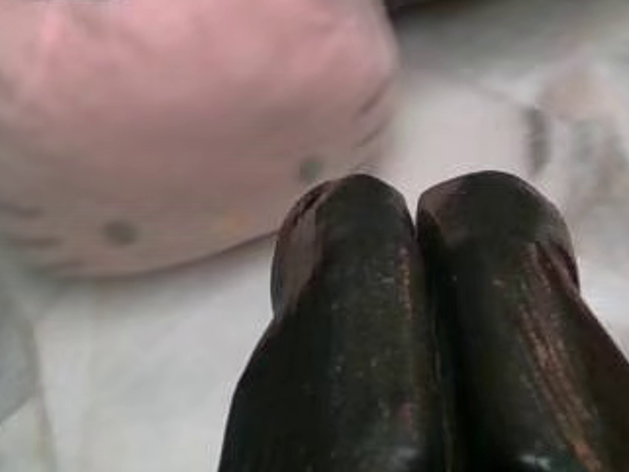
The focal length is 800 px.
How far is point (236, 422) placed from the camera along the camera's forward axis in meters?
0.068

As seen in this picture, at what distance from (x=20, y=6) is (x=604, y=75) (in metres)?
0.667

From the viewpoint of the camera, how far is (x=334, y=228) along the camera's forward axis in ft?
0.254

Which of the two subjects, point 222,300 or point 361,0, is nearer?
point 361,0

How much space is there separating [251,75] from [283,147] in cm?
9.0

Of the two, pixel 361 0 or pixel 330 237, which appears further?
pixel 361 0

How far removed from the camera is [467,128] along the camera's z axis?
0.927 meters

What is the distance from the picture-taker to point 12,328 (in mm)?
866

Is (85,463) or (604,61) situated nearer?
(85,463)

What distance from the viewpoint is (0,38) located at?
2.077 feet

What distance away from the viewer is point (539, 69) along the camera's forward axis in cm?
96.1

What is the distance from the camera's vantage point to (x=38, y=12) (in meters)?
0.644

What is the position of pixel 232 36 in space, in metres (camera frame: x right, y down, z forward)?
(-0.068, -0.167, 0.659)

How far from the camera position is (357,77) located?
0.738m

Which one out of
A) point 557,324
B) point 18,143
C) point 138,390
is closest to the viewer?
point 557,324

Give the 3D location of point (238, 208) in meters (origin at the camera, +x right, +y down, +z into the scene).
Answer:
(-0.073, -0.028, 0.782)

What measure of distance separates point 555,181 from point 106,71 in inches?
19.85

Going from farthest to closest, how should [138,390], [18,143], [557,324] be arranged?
[138,390]
[18,143]
[557,324]

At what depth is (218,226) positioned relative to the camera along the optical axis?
79.5 cm

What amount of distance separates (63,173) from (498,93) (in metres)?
0.519

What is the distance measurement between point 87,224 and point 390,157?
35.0cm

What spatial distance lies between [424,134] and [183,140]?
1.118ft

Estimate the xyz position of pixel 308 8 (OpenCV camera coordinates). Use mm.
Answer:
(-5, -196, 674)
